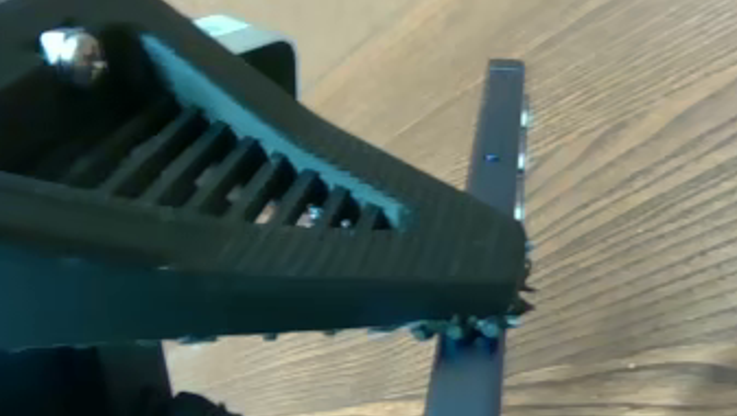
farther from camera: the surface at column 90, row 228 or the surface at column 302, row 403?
the surface at column 302, row 403
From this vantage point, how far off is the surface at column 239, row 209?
8.8 cm
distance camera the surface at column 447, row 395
7.9 cm
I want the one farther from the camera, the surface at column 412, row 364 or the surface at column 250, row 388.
the surface at column 250, row 388
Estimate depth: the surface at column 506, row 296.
8.1 cm
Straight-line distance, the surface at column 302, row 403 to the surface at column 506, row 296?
40.8 cm
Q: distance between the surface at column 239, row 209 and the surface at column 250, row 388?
49.1 cm
